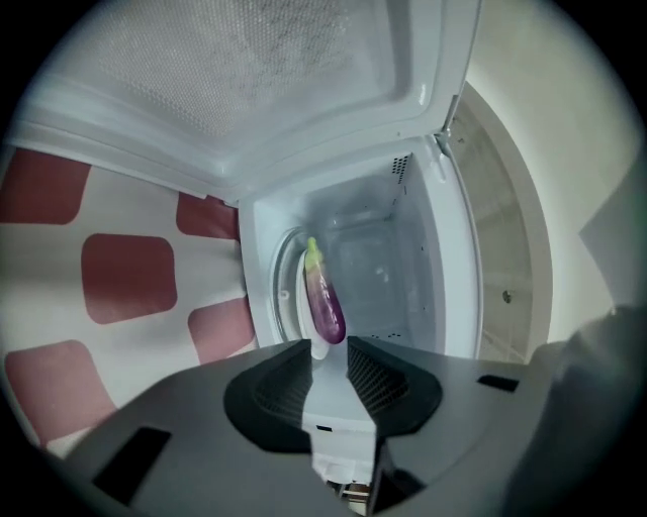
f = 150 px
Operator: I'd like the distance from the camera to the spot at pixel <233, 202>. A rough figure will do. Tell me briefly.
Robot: The spot at pixel <233, 202> sits 160 mm from the camera.
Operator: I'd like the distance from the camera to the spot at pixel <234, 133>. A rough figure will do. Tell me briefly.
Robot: The spot at pixel <234, 133> sits 79 mm from the camera.
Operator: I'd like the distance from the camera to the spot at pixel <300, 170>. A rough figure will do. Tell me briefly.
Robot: The spot at pixel <300, 170> sits 129 mm from the camera.
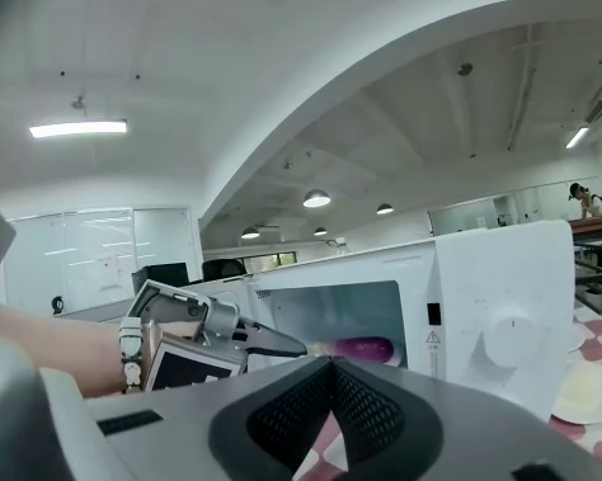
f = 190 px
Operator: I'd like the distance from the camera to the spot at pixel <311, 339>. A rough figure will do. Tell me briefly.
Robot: The spot at pixel <311, 339> sits 444 mm from the camera.
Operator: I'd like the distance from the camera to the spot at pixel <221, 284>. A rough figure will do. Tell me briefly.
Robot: The spot at pixel <221, 284> sits 335 mm from the camera.
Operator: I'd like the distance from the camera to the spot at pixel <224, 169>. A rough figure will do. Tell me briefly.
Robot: The spot at pixel <224, 169> sits 2456 mm from the camera.
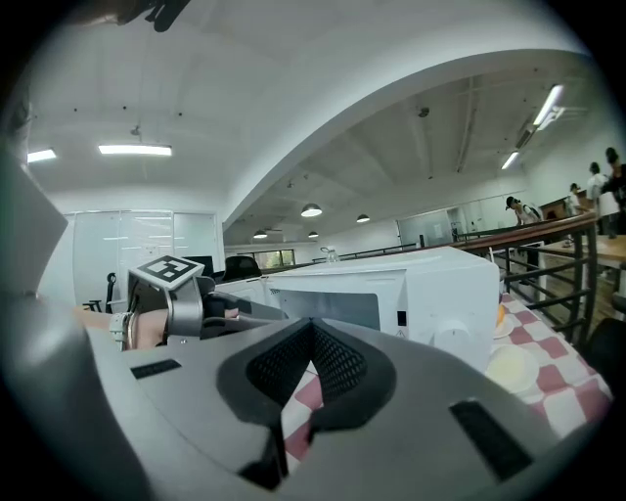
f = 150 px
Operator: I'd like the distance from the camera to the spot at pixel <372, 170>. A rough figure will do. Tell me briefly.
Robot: The spot at pixel <372, 170> sits 3850 mm from the camera.
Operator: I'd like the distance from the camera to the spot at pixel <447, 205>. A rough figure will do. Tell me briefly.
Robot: The spot at pixel <447, 205> sits 3857 mm from the camera.
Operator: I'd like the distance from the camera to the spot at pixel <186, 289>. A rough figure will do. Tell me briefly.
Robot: The spot at pixel <186, 289> sits 109 mm from the camera.
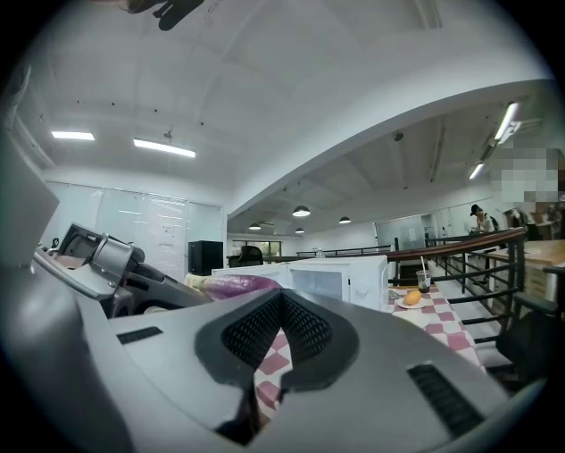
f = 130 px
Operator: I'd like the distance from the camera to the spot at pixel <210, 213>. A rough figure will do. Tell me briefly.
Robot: The spot at pixel <210, 213> sits 3440 mm from the camera.
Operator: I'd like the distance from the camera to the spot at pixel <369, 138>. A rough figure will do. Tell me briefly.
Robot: The spot at pixel <369, 138> sits 1093 mm from the camera.
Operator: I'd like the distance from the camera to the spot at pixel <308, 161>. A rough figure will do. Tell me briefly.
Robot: The spot at pixel <308, 161> sits 1573 mm from the camera.
